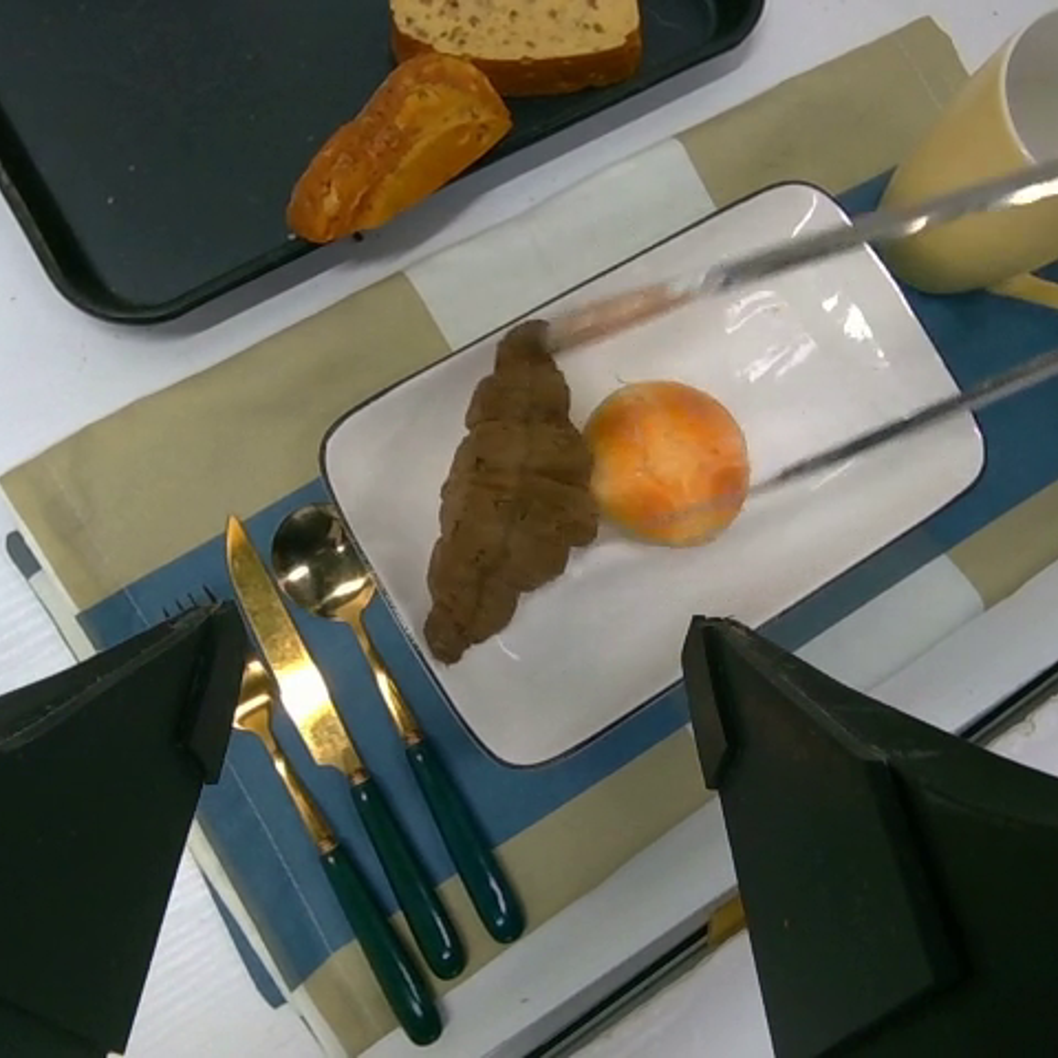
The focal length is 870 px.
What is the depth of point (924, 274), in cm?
38.0
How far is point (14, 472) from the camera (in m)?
0.331
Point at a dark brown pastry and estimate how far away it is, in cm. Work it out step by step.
Pixel: (516, 497)
Edges: (499, 628), (547, 348)
Apparent span = sqrt((547 - 499)^2 + (628 - 348)^2) = 284 px
True span: about 10.2 cm
Depth = focal length * true span / apparent span = 870 * 10.2 / 284 = 31.2 cm
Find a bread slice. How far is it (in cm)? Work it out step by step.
Pixel: (534, 45)
Edges: (395, 48), (640, 48)
Apparent span = 640 - 395 = 245 px
True span: about 10.9 cm
Depth = focal length * true span / apparent span = 870 * 10.9 / 245 = 38.7 cm
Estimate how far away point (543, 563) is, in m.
0.289
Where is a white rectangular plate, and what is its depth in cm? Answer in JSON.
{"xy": [814, 353], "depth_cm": 37.1}
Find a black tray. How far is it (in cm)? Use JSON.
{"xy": [148, 131], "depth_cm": 36.3}
